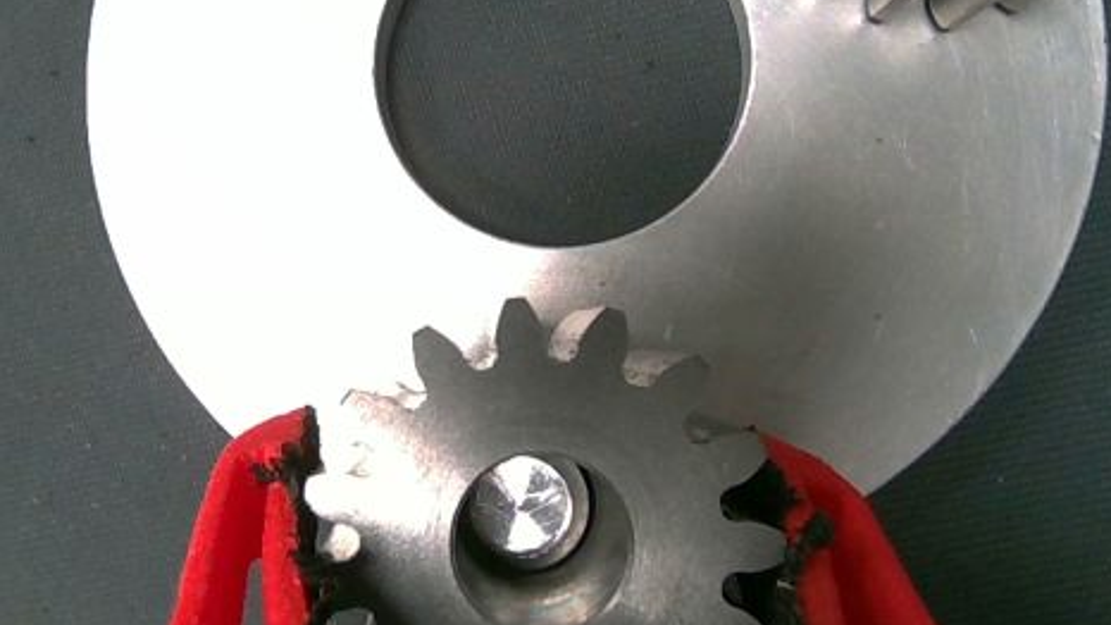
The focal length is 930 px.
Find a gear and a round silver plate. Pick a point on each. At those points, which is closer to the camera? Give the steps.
Gear: pixel (549, 621), depth ≈ 7.6 cm
Round silver plate: pixel (873, 244), depth ≈ 11.4 cm
Compare the depths: 7.6 < 11.4
Closer to the camera: gear
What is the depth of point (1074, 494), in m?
0.12
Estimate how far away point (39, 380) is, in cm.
13.5
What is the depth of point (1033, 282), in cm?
11.1
